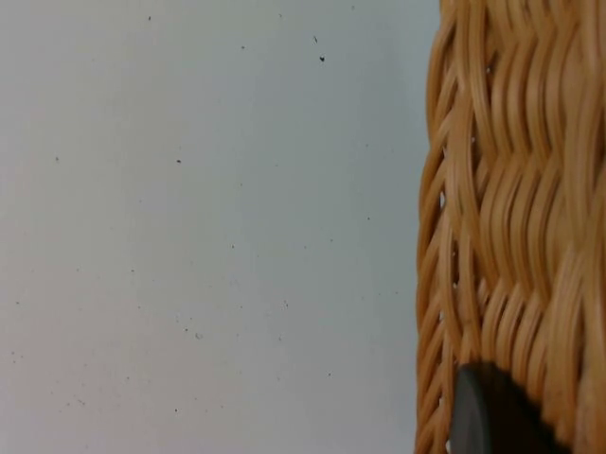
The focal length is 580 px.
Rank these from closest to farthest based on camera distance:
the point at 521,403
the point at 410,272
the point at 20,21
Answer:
the point at 521,403, the point at 20,21, the point at 410,272

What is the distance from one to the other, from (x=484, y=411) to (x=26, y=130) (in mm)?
222

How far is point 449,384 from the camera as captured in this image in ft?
0.426

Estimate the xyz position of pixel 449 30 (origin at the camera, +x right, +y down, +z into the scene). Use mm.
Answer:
(30, -43, 123)

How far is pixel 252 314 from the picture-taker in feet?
0.930

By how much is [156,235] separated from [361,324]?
11.6 centimetres

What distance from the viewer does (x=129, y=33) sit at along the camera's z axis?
0.263m

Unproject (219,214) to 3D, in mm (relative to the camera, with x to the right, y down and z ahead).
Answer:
(-42, -11, 277)

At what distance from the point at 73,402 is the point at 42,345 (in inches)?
1.10

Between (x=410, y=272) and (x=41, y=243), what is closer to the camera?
(x=41, y=243)

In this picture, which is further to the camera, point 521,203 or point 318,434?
point 318,434

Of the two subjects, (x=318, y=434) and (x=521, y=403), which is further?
(x=318, y=434)

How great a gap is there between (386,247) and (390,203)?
2.4cm

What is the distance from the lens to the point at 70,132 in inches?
9.91

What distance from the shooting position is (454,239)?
125 millimetres

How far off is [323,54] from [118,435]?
208 mm

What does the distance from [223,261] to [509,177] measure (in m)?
0.186

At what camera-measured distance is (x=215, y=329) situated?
0.277 m

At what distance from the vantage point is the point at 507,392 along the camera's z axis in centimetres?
10.0

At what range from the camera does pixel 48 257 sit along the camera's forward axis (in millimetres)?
247

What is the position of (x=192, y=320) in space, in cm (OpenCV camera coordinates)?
(-5.3, 3.9, 27.2)

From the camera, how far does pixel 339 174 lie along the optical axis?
0.303 metres

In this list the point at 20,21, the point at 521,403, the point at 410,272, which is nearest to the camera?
the point at 521,403
